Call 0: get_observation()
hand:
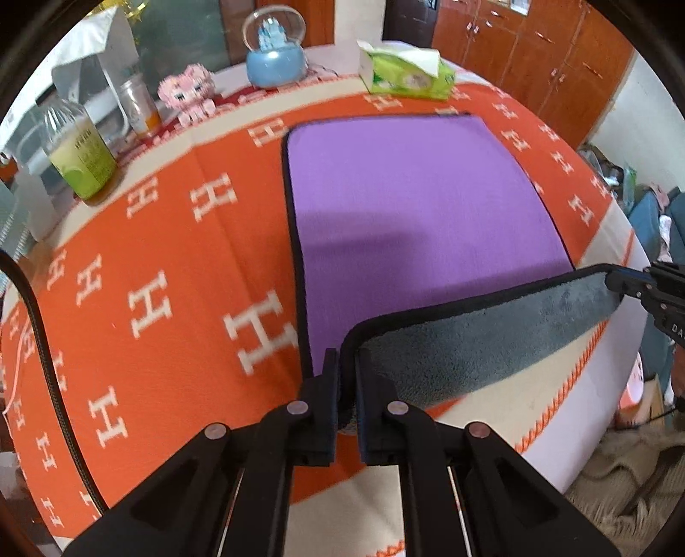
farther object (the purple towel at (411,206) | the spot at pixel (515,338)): the purple towel at (411,206)
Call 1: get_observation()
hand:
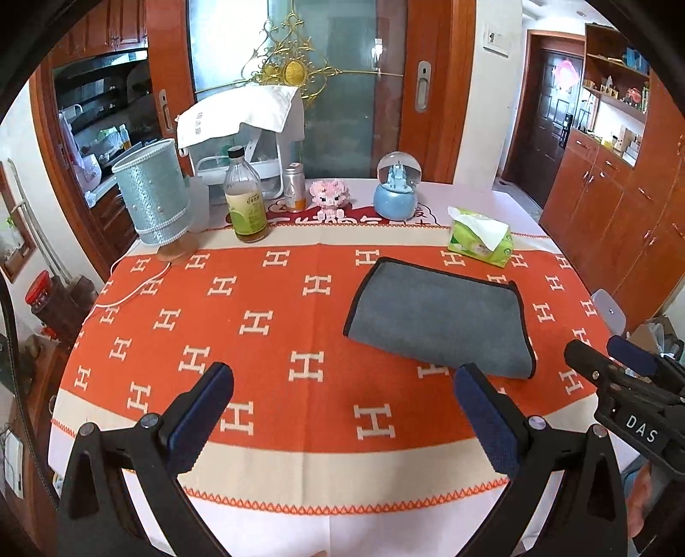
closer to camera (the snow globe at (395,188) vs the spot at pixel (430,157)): the snow globe at (395,188)
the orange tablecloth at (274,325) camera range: 39 cm
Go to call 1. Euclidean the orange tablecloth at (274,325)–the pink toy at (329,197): 31 cm
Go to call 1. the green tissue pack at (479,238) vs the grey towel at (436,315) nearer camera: the grey towel
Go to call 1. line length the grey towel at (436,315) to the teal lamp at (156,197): 52 cm
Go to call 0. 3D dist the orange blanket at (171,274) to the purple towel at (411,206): 22 cm
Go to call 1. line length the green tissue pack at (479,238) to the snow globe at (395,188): 21 cm
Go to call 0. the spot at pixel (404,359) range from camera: 13 cm
